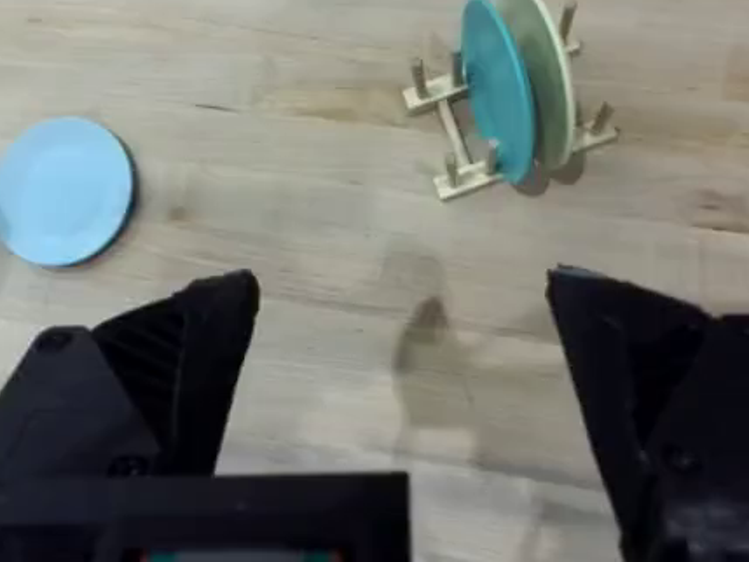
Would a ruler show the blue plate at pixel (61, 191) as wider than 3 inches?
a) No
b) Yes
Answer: b) Yes
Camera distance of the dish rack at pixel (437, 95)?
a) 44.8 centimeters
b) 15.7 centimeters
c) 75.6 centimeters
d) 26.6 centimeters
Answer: a) 44.8 centimeters
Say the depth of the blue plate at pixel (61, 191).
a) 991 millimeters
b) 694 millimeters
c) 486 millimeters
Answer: c) 486 millimeters
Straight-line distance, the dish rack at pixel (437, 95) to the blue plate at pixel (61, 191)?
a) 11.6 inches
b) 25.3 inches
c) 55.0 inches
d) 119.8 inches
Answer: a) 11.6 inches
